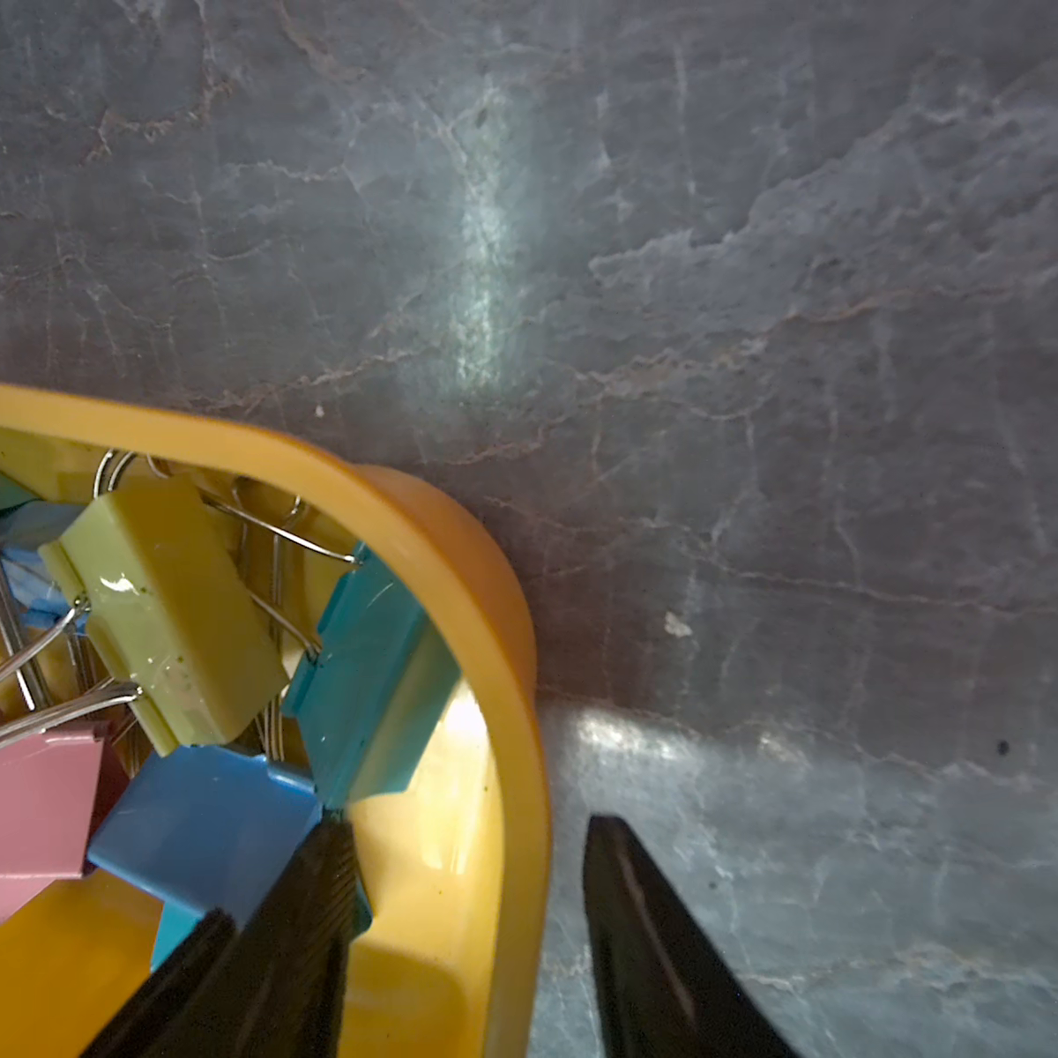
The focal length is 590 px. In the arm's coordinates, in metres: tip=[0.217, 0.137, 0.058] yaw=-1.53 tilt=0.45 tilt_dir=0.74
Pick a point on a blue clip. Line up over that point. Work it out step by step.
Blue clip: at (368, 699)
Where the gripper would land: (526, 721)
Error right in the image ~ -0.025 m
Error up in the image ~ 0.014 m
Image right, in the arm's axes = (cos(yaw), sin(yaw)) = (cos(-1.53), sin(-1.53)) = (0.041, -0.999)
Image up, in the arm's axes = (-sin(yaw), cos(yaw)) = (0.999, 0.041)
Move = error right * image right + error up * image up = -0.025 * (0.041, -0.999) + 0.014 * (0.999, 0.041) = (0.013, 0.026) m
Target = tip + move = (0.217, 0.137) + (0.013, 0.026) = (0.230, 0.163) m
Length of the move = sqrt(0.013**2 + 0.026**2) = 0.029 m
Lined up to begin with (within 0.02 m)? 0.029 >= 0.02, so no
